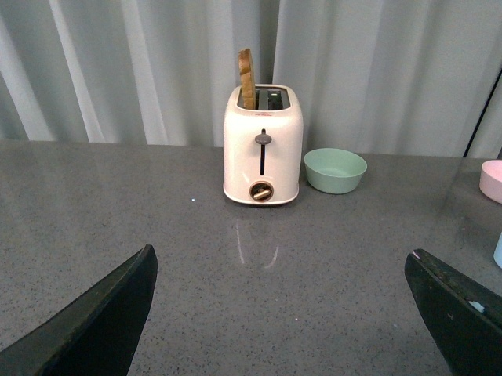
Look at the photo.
Query: Give me the fingertip distance to the toaster. (in centimetres) No need to be exact.
Result: 38
